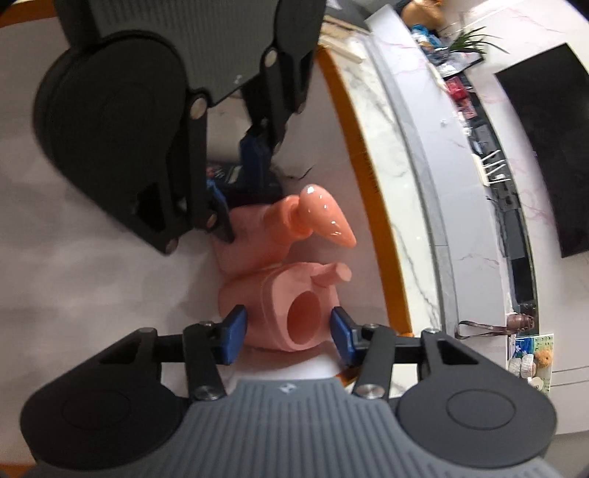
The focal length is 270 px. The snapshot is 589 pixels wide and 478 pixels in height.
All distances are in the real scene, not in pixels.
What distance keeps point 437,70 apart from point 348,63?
5.415ft

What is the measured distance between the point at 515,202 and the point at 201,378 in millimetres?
1835

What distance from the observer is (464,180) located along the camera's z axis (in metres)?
1.303

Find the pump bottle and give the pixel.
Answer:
(257, 235)

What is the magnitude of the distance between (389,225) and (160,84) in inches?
5.40

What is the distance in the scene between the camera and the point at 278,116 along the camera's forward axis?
142 millimetres

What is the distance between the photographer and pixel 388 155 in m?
0.401

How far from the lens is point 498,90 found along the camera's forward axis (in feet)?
3.907

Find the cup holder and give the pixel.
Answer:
(283, 305)

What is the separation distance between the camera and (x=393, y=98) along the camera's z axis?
147.9 centimetres

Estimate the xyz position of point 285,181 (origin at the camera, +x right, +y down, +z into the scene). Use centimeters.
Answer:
(-0.4, -5.3, 22.0)

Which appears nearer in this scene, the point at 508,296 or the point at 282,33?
the point at 282,33

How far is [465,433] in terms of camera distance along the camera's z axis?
3.8 centimetres

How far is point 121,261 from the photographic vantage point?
15.0 cm

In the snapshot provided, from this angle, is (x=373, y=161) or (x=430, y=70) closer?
(x=373, y=161)

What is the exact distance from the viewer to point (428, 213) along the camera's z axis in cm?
132.9

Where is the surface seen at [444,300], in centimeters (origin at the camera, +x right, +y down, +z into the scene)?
(79.8, 27.6, 125.4)

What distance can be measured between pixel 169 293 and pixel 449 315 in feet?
4.845
